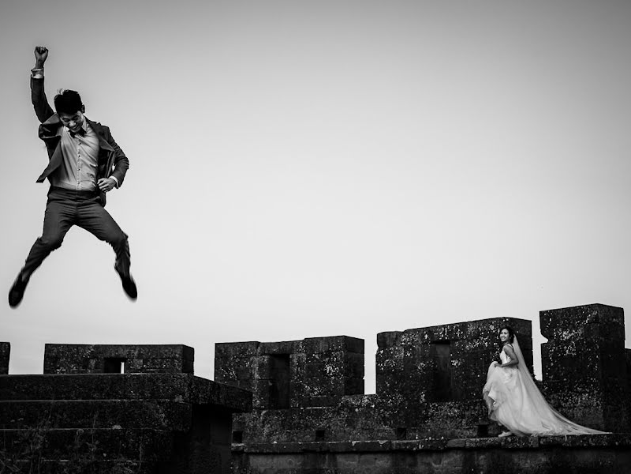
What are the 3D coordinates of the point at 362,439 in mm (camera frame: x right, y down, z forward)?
(730, 3147, 15290)

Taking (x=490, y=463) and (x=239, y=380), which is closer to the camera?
(x=490, y=463)

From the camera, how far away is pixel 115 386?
26.8 ft

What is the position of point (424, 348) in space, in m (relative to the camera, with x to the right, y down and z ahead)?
(1.67, 1.71, 15.06)

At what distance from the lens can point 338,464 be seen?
600 inches

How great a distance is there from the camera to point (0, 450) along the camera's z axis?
273 inches

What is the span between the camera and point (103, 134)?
8.95 metres

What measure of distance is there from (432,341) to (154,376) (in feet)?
25.0

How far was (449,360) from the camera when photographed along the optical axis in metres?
15.2

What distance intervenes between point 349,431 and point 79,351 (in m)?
4.49

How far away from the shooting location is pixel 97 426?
7877 mm

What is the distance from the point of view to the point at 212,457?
862 cm

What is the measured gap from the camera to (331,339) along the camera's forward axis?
1589cm

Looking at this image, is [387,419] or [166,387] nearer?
[166,387]

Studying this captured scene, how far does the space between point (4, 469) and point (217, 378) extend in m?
9.93

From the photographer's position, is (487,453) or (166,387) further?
(487,453)

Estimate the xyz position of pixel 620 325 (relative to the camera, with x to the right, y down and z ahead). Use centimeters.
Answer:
(421, 122, 1360)

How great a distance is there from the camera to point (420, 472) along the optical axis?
14165 mm

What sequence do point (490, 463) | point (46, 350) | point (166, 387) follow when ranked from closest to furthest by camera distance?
point (166, 387)
point (490, 463)
point (46, 350)

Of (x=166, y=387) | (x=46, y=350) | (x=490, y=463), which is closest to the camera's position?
(x=166, y=387)

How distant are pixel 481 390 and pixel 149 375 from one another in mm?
7337

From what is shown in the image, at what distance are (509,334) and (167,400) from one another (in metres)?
6.69

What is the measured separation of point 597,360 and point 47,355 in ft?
27.6
